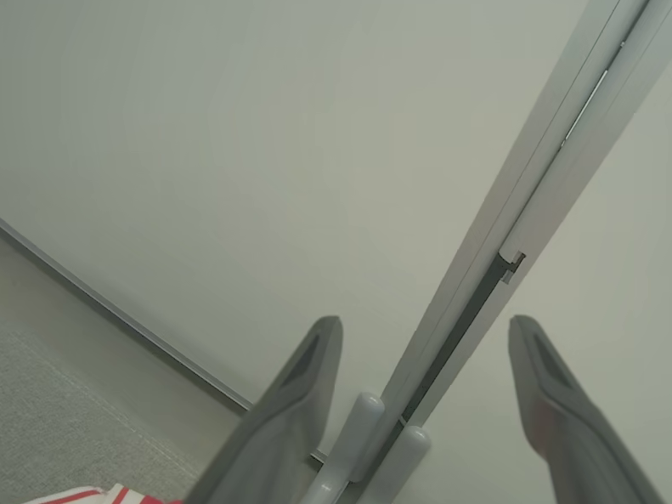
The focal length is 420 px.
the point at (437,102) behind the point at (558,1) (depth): 2.9 in
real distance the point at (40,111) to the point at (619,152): 30.8 in
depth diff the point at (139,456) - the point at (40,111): -17.5 in
